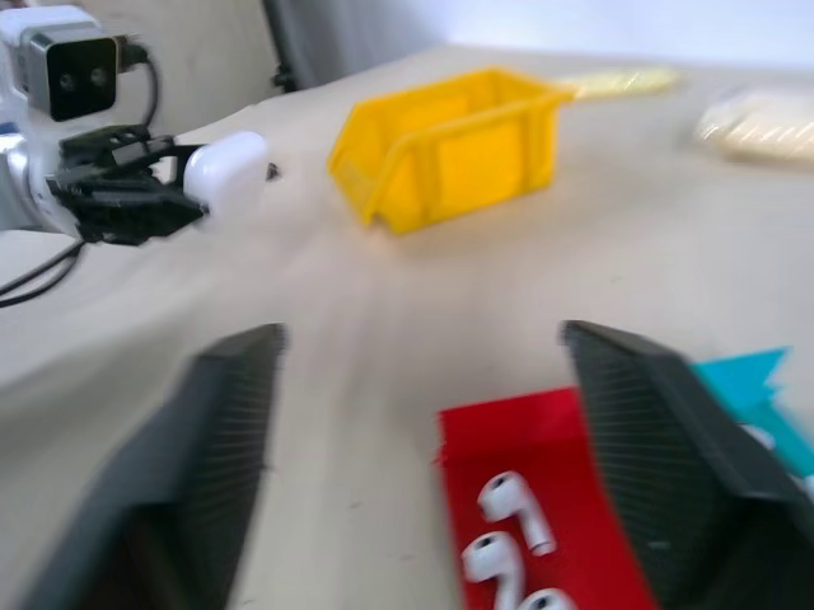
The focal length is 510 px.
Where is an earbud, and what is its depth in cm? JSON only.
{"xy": [492, 555], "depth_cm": 17.9}
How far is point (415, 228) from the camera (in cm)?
38.9
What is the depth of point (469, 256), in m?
0.358
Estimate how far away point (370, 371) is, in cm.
27.9
